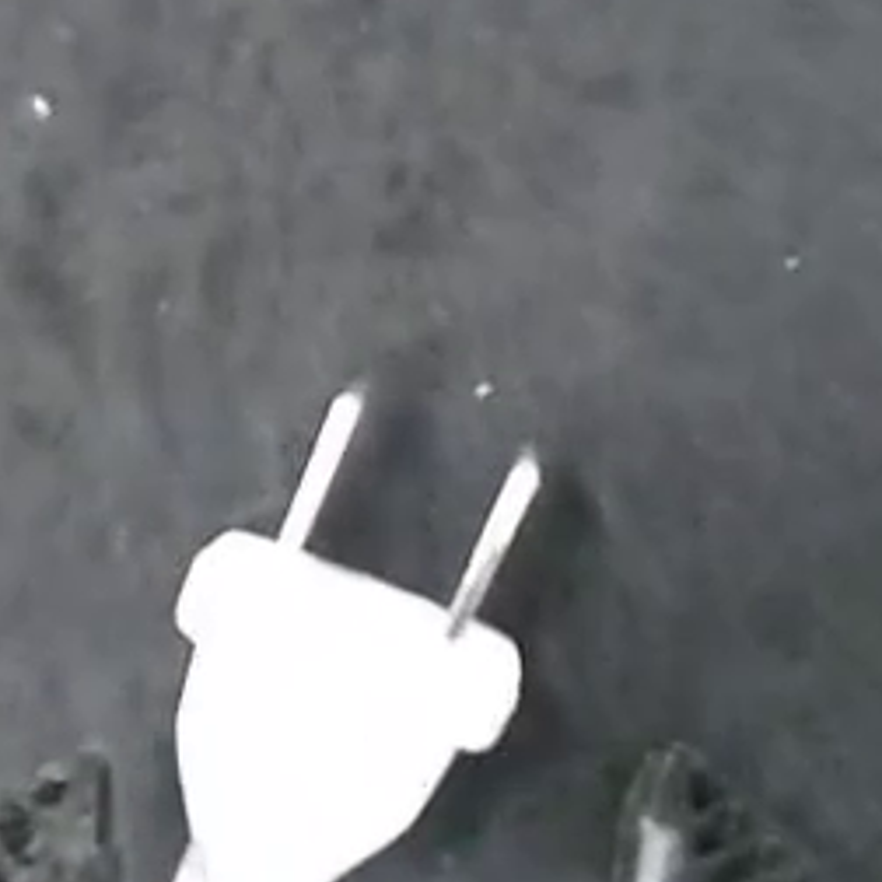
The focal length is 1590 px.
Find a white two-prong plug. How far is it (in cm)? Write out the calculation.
Pixel: (341, 687)
Opposite edges: (180, 709), (493, 744)
Span in pixels = √((493 − 180)² + (744 − 709)²) = 315 px
True span ≈ 2.4 cm
Distance = focal length × true span ÷ span in pixels = 1590 × 2.4 ÷ 315 = 12.1 cm
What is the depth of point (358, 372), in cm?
11.9
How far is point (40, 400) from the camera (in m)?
0.123
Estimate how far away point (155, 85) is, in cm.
11.6
